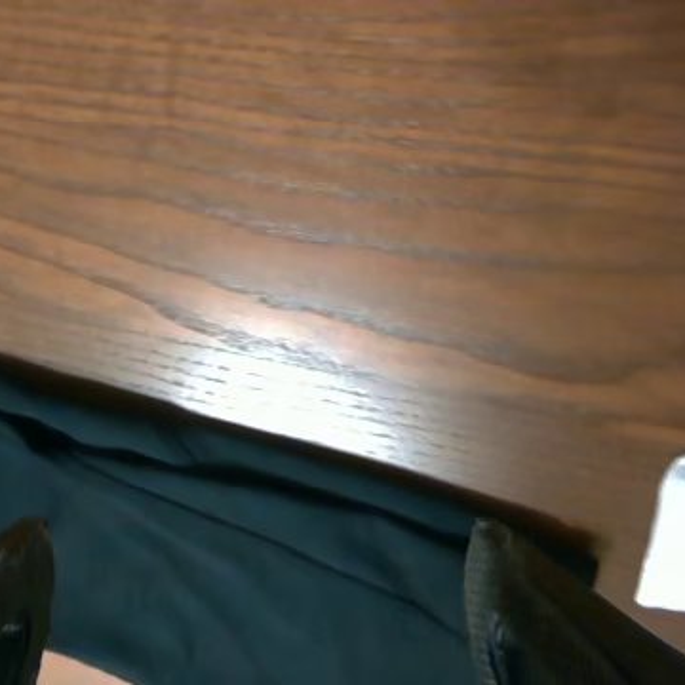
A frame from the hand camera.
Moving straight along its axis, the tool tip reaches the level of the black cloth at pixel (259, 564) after 12.9 centimeters.
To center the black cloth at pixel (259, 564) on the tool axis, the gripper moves 0.1 centimeters left and 12.6 centimeters down.
